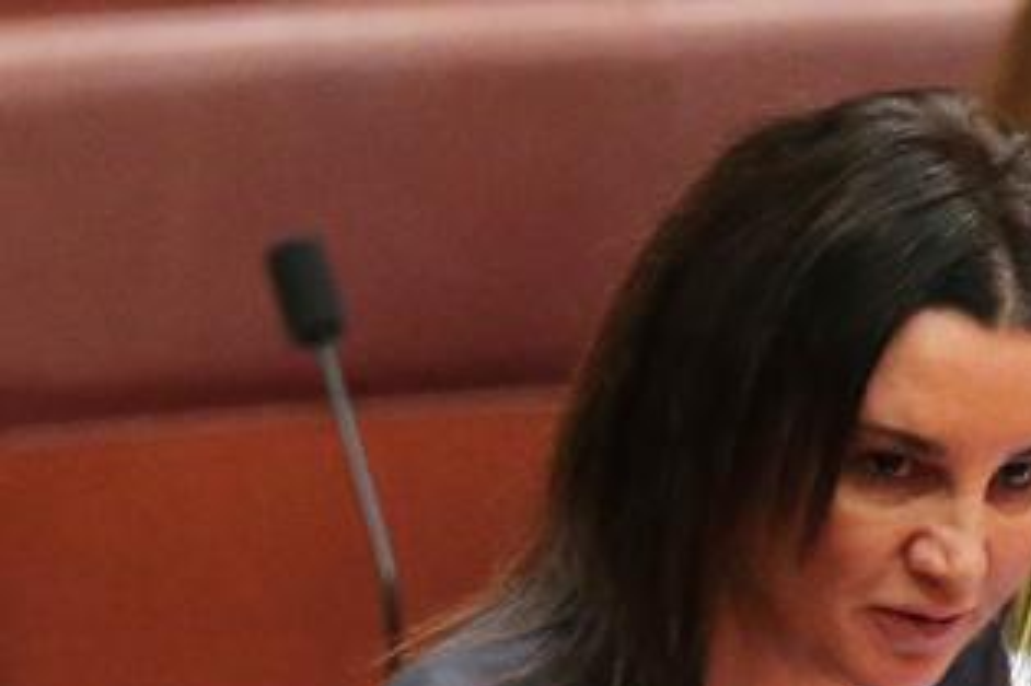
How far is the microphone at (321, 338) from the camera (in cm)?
1163.0
